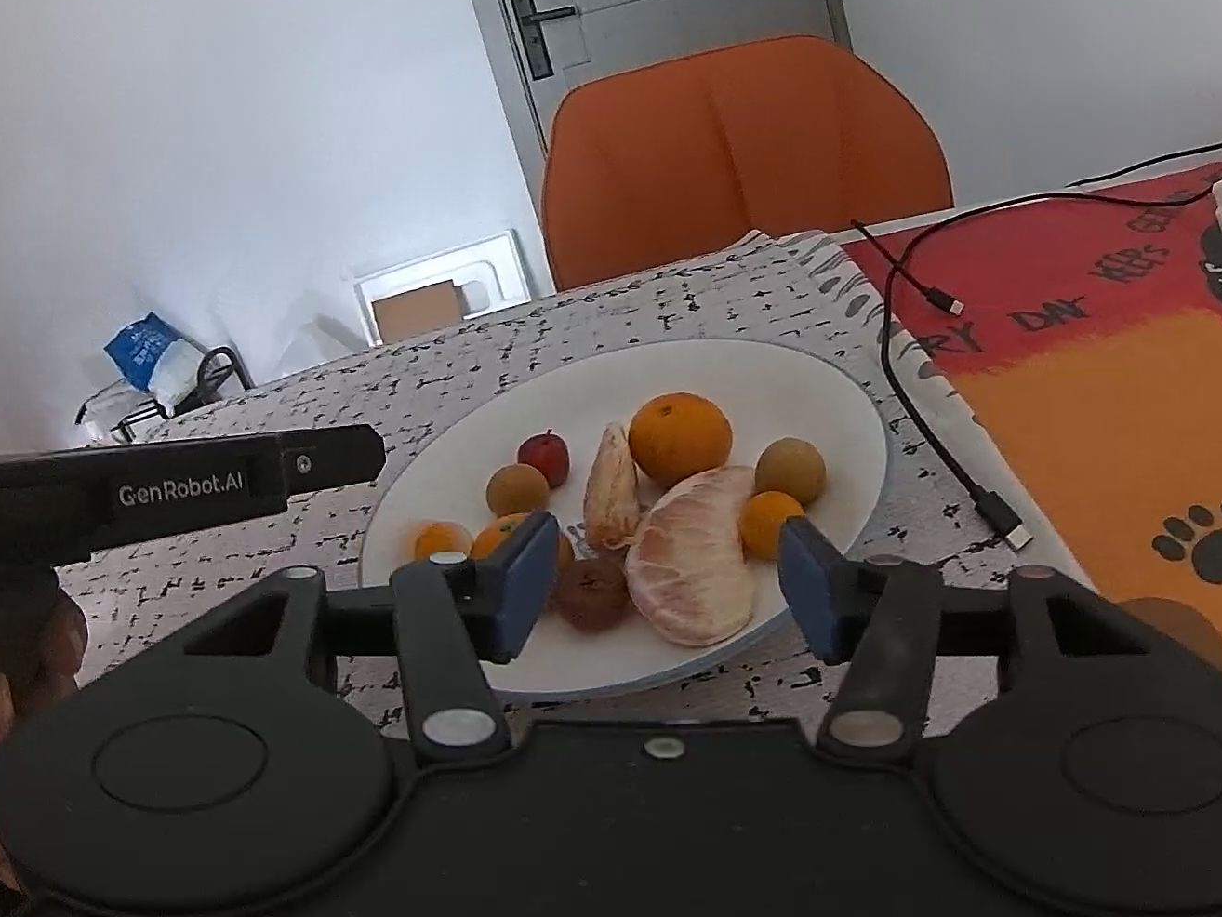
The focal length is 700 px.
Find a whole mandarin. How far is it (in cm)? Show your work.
Position in the image: (678, 437)
Edges: (662, 396), (695, 473)
Span in pixels = √((695 − 662)² + (473 − 396)²) = 84 px
True span ≈ 3.5 cm
Distance = focal length × true span ÷ span in pixels = 700 × 3.5 ÷ 84 = 29.2 cm
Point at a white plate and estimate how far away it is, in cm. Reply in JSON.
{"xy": [842, 400], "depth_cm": 27.0}
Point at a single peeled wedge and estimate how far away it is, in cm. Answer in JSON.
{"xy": [612, 485], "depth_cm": 25.2}
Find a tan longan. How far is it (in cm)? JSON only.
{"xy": [516, 490], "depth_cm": 29.0}
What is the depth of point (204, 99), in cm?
149.6
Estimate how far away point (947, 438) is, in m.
0.270
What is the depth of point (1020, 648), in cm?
6.6
